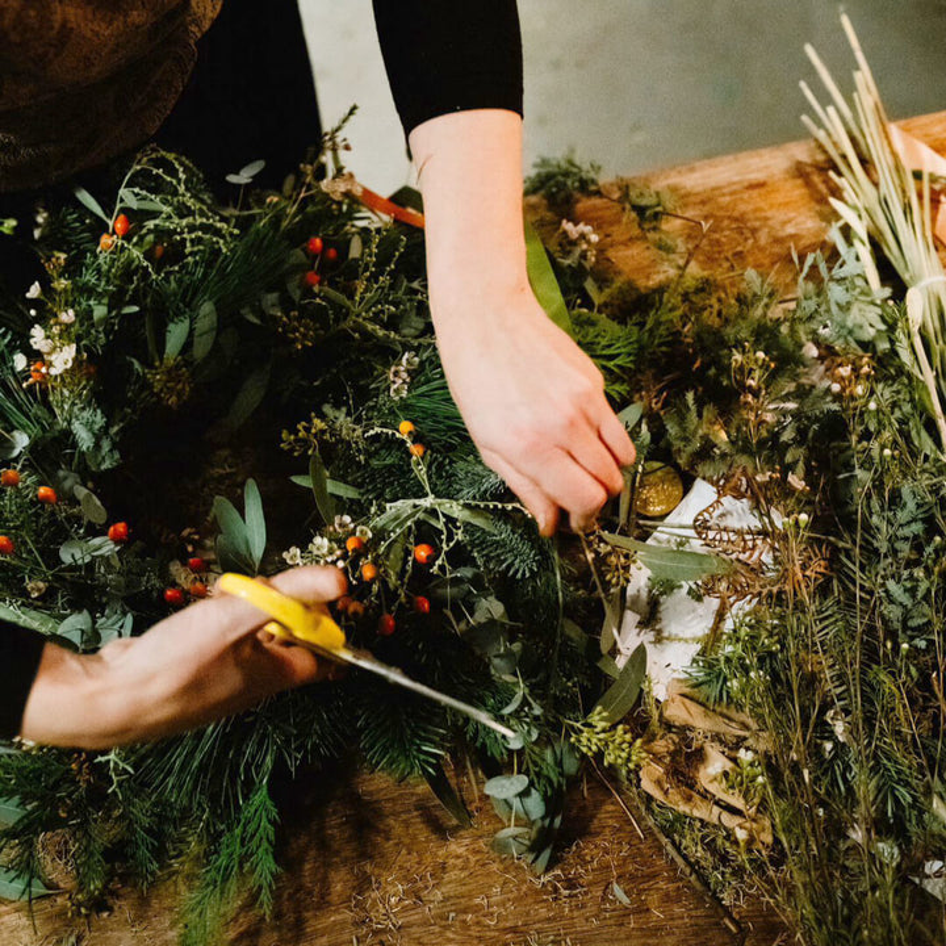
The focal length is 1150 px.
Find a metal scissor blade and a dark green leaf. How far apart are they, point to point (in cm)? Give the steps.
Metal scissor blade: at (407, 683), depth ≈ 59.6 cm
Dark green leaf: at (670, 560), depth ≈ 72.0 cm
Offset in the image plane ≈ 16.6 cm
Depth offset = 72.0 − 59.6 = 12.4 cm
Total distance = √(offset in the image plane² + depth offset²) = √(16.6² + 12.4²) = 20.7 cm
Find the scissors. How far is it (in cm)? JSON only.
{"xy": [335, 643], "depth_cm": 58.6}
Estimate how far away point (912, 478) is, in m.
0.754
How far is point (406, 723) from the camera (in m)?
0.705
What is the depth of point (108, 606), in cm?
70.6
